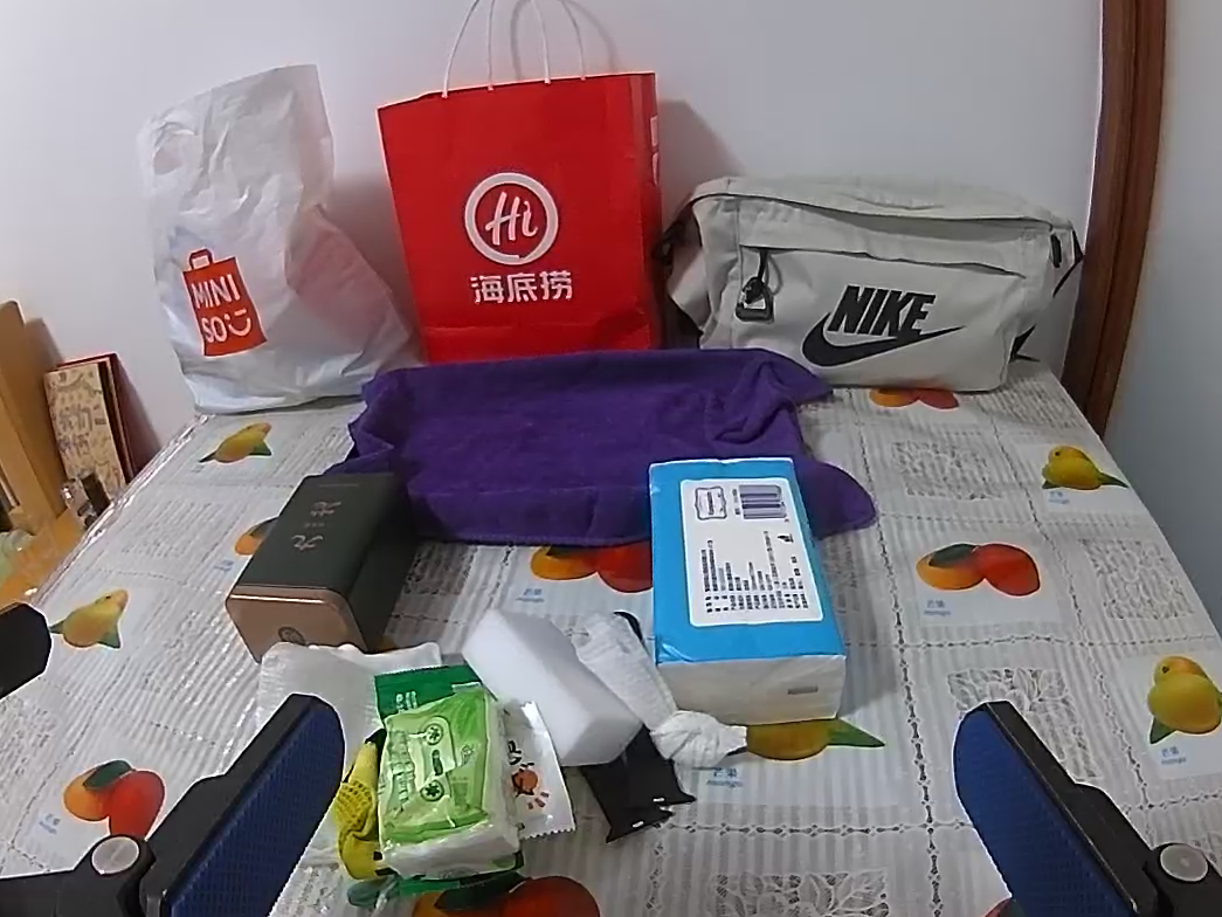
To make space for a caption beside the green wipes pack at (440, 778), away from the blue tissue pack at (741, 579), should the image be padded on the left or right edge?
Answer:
Left.
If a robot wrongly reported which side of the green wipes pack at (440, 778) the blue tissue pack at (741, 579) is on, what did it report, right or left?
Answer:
Left.
